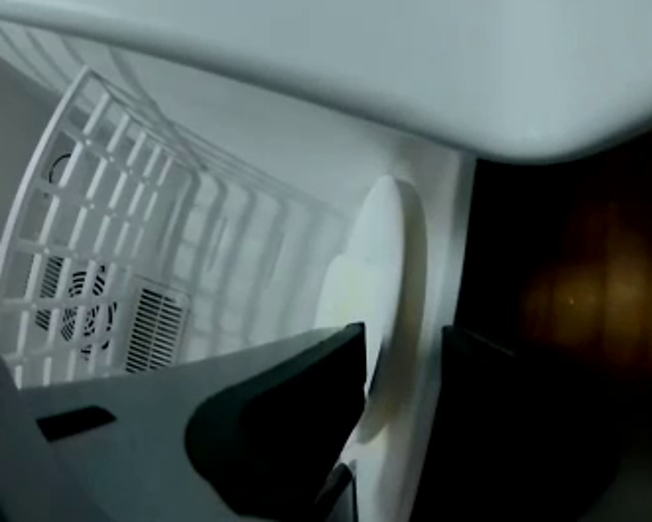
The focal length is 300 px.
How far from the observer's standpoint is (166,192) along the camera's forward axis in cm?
29.8

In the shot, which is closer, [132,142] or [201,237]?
[132,142]

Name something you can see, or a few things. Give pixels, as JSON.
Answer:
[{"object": "thin white plate", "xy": [379, 261]}]

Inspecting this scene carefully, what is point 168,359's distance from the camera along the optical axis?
0.311 m

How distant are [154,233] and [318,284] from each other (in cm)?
17.5

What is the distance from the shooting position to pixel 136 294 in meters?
0.306

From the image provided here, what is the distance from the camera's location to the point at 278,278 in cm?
31.0

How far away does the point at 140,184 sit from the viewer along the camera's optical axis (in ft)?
0.833

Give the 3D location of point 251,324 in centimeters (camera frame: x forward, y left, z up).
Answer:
(31.0, 7.4, -6.3)

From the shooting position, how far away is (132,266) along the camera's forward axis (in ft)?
0.951

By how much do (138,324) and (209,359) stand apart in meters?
0.082

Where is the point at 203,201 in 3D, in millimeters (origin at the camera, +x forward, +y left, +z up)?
(306, 128, 56)

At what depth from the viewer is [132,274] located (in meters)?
0.296

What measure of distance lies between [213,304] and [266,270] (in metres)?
0.064

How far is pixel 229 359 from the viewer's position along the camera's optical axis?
308 mm

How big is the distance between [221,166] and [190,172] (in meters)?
0.055
